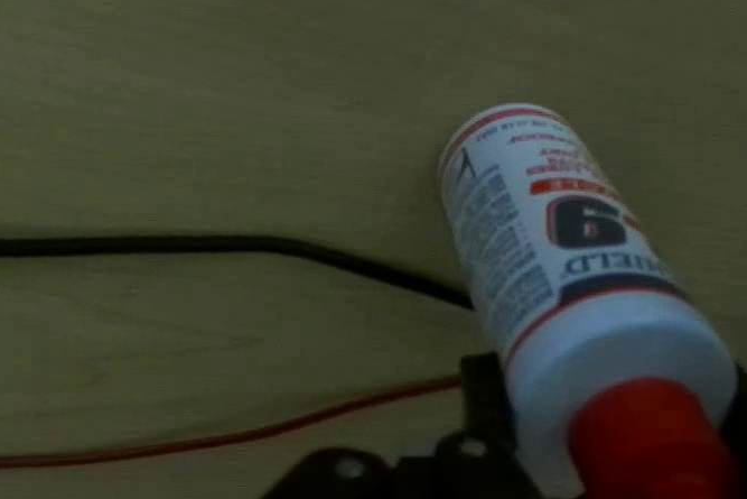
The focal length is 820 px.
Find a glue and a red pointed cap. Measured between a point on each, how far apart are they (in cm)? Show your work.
Glue: at (618, 366), depth ≈ 14.7 cm
Red pointed cap: at (643, 439), depth ≈ 13.7 cm
Gap in the image plane ≈ 1.2 cm
Depth gap = 14.7 - 13.7 = 1.0 cm
Straight-line distance = √(gap in the image plane² + depth gap²) = √(1.2² + 1.0²) = 1.6 cm
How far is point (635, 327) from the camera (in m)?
0.145
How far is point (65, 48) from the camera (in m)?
0.188
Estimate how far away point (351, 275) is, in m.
0.240
